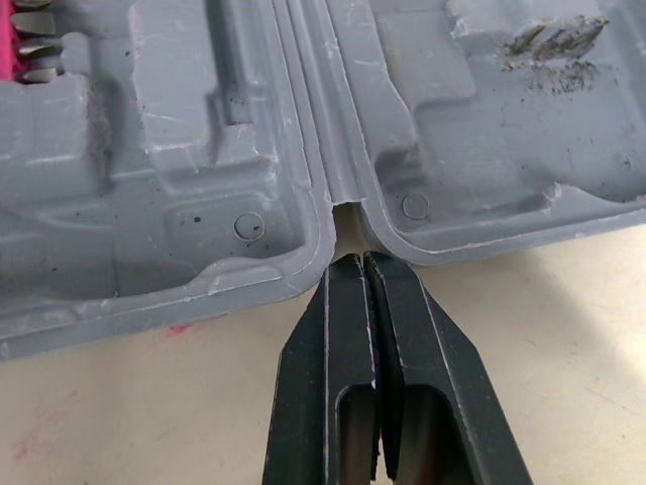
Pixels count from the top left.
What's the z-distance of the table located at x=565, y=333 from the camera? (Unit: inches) Maybe 4.5 in.
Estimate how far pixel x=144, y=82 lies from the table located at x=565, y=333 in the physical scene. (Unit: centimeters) The distance is about 13.6 cm.
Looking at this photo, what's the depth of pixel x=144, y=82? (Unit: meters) 0.101 m.
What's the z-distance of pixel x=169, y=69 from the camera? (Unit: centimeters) Maybe 10.2 cm.
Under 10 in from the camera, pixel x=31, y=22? yes
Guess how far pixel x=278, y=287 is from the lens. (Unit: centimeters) 8.4 cm.
